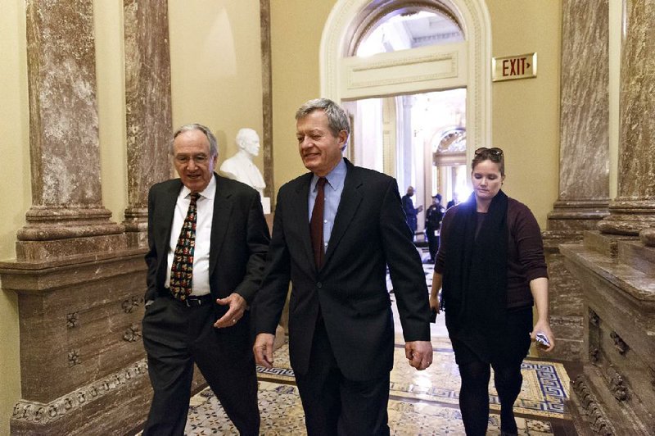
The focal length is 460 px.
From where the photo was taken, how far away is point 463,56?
488 cm

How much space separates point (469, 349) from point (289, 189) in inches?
47.1

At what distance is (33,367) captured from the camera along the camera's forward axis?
263cm

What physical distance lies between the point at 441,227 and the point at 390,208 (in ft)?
2.96

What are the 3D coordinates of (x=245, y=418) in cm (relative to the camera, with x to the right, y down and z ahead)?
(-41, 99, 227)

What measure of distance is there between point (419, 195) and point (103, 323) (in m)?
16.1

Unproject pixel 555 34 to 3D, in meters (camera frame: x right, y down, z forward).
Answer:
(2.21, -1.77, 4.44)

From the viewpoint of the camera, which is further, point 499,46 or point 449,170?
point 449,170

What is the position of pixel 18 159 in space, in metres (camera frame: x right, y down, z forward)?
(-1.82, -0.34, 2.69)

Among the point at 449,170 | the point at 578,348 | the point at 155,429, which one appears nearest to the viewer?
the point at 155,429

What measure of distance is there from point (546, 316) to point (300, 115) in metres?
1.46

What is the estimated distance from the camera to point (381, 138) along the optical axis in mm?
12078

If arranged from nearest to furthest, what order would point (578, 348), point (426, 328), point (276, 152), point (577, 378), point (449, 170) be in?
point (426, 328) < point (577, 378) < point (578, 348) < point (276, 152) < point (449, 170)

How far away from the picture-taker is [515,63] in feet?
14.9

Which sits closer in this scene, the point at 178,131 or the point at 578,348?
the point at 178,131

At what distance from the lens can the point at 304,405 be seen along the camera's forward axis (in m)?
1.84

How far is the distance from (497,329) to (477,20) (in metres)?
3.66

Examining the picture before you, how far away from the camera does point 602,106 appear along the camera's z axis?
4.23 m

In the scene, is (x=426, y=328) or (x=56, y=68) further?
(x=56, y=68)

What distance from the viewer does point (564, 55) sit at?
14.2ft

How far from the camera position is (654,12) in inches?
81.9

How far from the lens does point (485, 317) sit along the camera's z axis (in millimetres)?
2244

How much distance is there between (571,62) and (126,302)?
14.3ft
